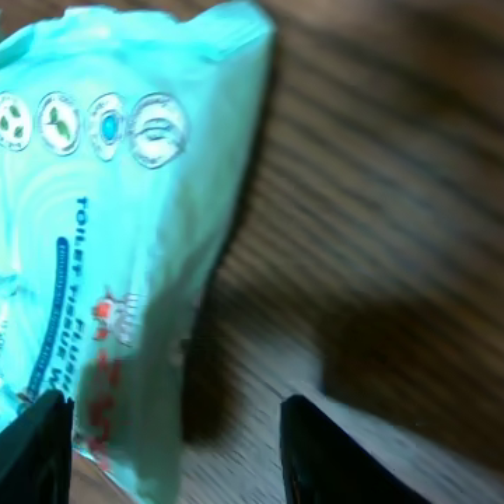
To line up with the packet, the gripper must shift left.
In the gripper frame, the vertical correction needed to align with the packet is 33 millimetres up.
